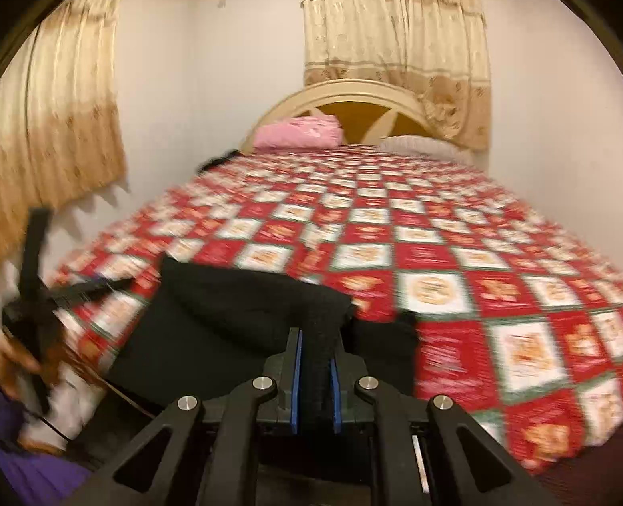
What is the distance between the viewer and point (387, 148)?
1.47 meters

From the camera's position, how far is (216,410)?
0.202 feet

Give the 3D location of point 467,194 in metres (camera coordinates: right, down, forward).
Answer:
(0.551, -0.217, 0.732)

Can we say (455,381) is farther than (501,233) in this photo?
No

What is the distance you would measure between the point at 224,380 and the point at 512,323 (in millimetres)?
296

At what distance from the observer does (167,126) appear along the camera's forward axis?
1.60 metres

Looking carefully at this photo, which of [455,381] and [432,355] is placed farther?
[432,355]

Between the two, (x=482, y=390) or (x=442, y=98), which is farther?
(x=442, y=98)

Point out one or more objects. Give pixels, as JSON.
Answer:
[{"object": "pants", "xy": [237, 314]}]

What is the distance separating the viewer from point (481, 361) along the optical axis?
168 millimetres

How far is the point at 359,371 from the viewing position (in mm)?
82

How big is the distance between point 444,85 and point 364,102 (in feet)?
2.16

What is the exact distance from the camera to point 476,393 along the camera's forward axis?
0.14 meters

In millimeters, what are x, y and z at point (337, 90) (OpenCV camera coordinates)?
(194, -1246, 1581)

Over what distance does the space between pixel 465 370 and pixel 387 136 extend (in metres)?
1.84

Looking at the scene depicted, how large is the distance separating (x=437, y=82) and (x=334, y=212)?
170.7cm

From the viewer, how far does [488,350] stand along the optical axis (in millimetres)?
174

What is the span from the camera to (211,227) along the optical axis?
538 mm
